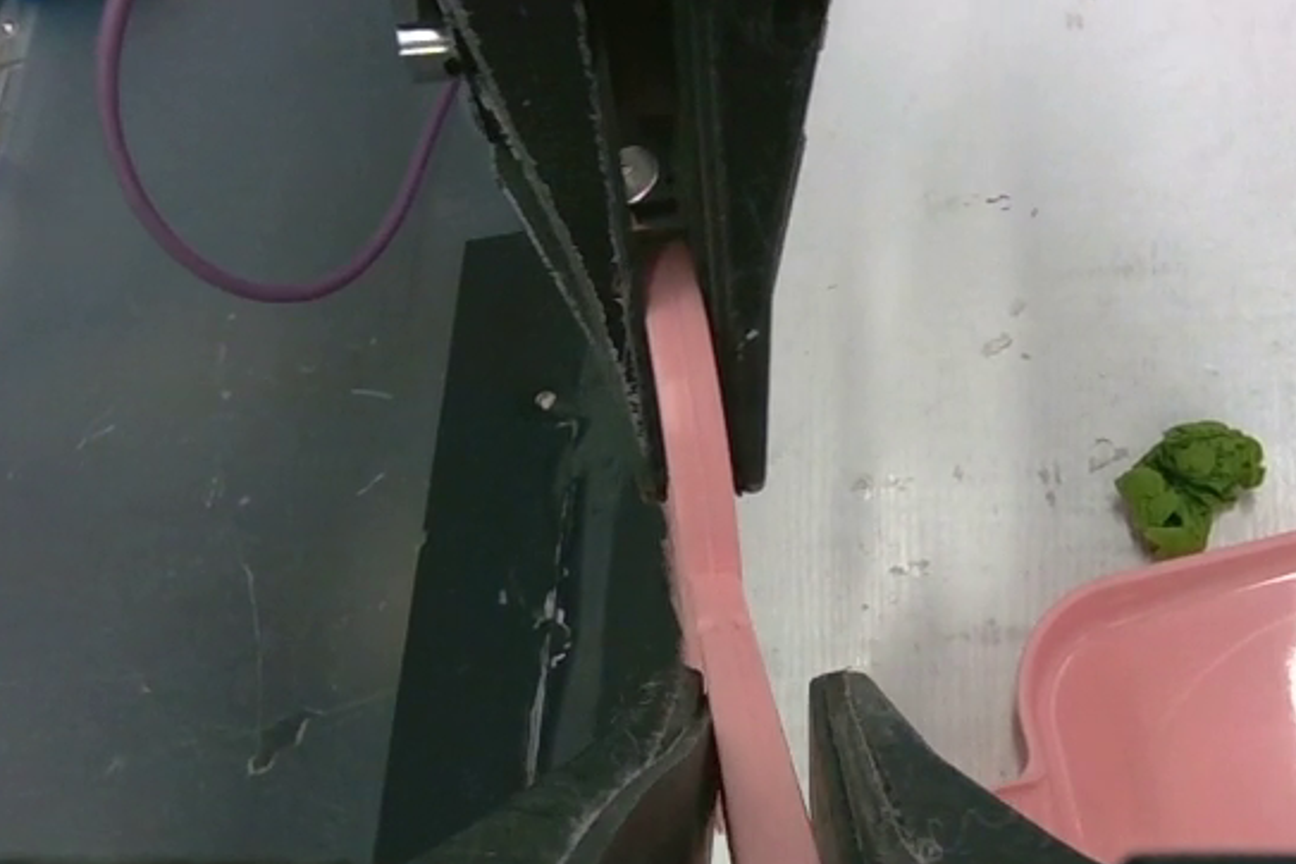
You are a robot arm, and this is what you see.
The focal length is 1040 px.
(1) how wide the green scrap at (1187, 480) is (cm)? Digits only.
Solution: 2.9
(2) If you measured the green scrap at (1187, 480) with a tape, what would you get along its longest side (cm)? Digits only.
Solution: 4.5
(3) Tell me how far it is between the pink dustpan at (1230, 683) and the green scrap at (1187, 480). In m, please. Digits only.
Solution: 0.067
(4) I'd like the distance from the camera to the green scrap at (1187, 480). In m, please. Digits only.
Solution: 0.339
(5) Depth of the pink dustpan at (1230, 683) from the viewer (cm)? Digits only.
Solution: 33.0
